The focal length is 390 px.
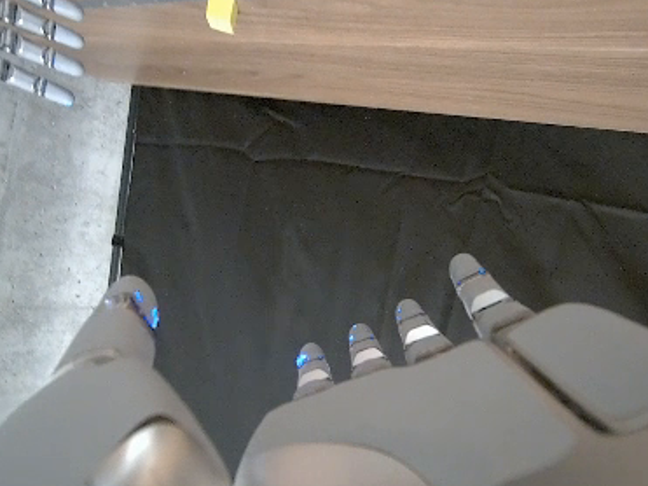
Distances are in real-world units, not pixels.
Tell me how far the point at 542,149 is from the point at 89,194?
0.922 metres

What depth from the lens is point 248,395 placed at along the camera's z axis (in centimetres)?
66.7

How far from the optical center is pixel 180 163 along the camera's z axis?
2.626ft

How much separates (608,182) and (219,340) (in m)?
0.636

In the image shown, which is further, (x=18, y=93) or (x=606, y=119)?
(x=18, y=93)

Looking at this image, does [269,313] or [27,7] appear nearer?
[27,7]

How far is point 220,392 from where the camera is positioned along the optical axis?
2.289 ft

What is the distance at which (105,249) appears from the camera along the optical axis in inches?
38.03

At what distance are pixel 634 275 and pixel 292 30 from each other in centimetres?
48.4

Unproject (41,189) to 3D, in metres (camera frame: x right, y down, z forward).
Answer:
(-0.607, -0.102, 0.825)

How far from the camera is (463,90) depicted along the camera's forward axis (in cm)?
48.0

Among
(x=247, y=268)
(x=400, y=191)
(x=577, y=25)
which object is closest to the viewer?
(x=577, y=25)

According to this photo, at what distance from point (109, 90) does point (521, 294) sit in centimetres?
93.1

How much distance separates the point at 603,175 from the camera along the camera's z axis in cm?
51.2

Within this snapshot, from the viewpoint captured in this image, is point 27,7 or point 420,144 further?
point 420,144

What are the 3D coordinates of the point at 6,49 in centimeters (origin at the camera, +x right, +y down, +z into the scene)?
(-27.4, -15.1, 34.0)

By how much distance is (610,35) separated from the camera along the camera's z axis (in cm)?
33.2

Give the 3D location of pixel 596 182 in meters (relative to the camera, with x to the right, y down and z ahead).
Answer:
(0.345, -0.068, 0.513)

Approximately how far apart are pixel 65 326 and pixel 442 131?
3.044ft

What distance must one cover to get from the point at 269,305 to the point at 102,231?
550 mm

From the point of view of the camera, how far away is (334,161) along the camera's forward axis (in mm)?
651

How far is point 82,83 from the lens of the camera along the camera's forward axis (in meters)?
0.861

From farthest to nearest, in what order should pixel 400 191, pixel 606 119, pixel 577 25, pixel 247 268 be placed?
pixel 247 268 > pixel 400 191 > pixel 606 119 > pixel 577 25
